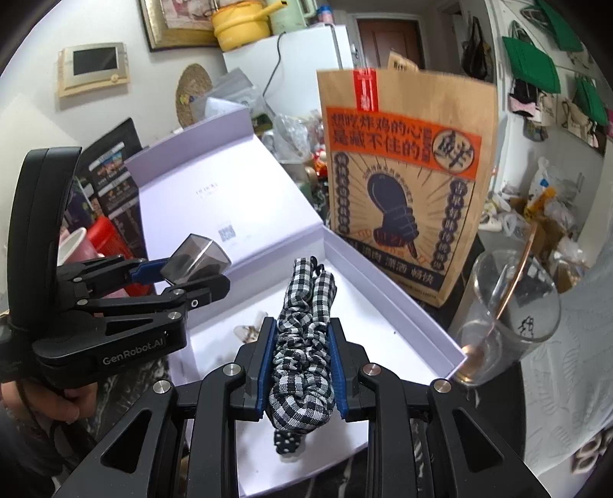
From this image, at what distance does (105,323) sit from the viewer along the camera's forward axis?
0.260 ft

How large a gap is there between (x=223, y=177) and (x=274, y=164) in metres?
0.078

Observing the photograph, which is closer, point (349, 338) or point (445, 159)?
point (445, 159)

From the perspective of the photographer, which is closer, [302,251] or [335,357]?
[335,357]

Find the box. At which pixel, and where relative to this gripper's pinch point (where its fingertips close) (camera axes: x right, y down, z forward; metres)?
[402, 299], offset (0.090, -0.002, 0.069)

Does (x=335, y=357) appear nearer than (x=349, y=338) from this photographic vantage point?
Yes

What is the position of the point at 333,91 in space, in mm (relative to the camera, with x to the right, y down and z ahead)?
(27, -147, 164)

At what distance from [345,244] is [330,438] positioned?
199mm

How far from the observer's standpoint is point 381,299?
234 millimetres

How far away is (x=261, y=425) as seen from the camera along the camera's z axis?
180 mm

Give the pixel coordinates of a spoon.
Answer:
(509, 295)

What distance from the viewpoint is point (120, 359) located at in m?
0.074

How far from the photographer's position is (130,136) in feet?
0.892

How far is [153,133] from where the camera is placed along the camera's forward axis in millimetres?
543

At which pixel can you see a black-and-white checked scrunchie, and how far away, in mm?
(307, 330), 107 mm

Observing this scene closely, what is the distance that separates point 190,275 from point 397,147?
0.615 feet

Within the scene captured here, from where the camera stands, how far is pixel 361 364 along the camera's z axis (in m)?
0.083

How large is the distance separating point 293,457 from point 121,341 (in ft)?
0.567

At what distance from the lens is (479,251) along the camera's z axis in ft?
0.923

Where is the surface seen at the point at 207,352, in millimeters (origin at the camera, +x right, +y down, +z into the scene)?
(-112, 108, 249)
